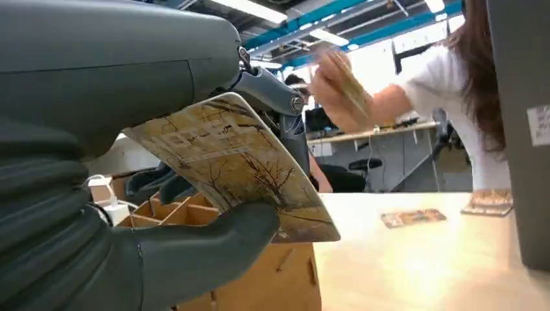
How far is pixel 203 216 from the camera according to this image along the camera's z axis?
0.254m

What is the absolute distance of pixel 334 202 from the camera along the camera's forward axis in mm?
610
